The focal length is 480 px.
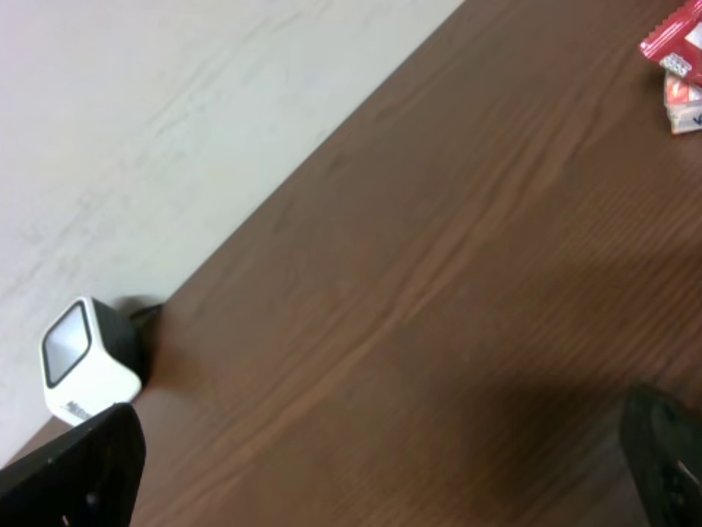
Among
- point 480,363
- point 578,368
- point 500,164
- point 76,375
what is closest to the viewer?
point 578,368

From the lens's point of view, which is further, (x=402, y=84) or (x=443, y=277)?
(x=402, y=84)

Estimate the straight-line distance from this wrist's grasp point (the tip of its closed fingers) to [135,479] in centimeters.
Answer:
4.8

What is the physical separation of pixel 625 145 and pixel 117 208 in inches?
20.45

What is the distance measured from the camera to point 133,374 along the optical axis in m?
0.496

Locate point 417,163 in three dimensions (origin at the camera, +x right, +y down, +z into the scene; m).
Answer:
(0.058, -0.087, 0.410)

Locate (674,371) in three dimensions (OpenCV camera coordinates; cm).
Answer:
(13.0, 4.3, 18.3)

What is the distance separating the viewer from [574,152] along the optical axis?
0.965 ft

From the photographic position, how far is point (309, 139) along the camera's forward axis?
1.926 feet

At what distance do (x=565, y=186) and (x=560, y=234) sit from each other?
0.038 metres

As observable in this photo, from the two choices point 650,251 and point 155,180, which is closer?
point 650,251

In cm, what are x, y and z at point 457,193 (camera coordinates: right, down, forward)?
(7.9, -5.1, 34.7)

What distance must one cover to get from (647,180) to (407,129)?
0.253m

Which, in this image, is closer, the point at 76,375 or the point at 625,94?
the point at 625,94

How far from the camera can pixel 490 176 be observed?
33.4 cm

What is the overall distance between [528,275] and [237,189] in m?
0.417

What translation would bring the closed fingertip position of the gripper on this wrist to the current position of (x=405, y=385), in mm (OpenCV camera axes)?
(28, 36, 177)

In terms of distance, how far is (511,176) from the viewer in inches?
12.60

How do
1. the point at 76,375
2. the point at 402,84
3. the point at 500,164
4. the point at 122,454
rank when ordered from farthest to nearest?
the point at 402,84
the point at 76,375
the point at 500,164
the point at 122,454

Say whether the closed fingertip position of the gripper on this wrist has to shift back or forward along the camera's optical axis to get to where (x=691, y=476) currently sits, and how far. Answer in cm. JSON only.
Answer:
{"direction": "back", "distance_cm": 2.1}

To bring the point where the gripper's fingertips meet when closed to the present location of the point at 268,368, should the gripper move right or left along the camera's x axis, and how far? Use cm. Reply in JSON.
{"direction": "left", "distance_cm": 6.8}

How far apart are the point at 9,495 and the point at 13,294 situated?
2.008 feet

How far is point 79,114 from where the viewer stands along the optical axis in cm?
50.8

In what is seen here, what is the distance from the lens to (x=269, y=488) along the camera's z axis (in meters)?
0.296

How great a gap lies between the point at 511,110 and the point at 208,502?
36.2cm

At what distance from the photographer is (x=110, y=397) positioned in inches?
19.57

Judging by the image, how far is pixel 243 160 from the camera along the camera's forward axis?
57.6 cm
